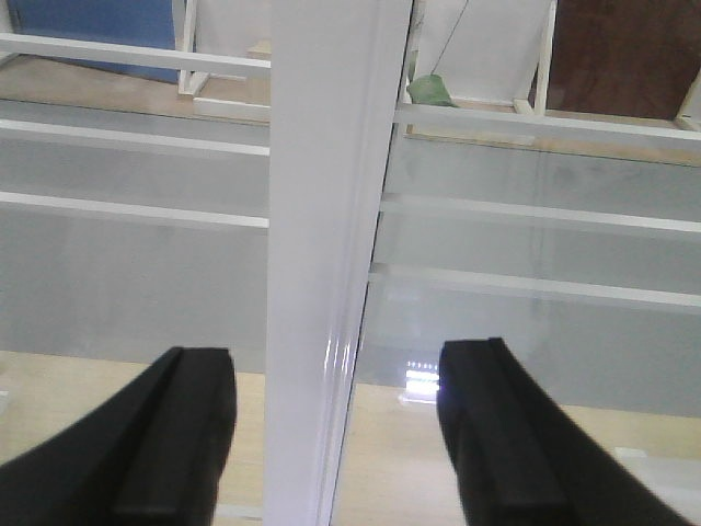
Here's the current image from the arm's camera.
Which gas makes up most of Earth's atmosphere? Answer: Nitrogen
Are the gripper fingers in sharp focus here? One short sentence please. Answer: No, the gripper fingers look blurry.
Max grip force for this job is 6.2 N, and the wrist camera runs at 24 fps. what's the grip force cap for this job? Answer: 6.2 N
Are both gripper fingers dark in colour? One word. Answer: Yes
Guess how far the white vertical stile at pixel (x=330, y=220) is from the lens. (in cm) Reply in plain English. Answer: 37.9 cm.
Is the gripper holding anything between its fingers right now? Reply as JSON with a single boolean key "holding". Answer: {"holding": false}
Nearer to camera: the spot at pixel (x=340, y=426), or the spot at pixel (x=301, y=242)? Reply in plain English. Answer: the spot at pixel (x=301, y=242)
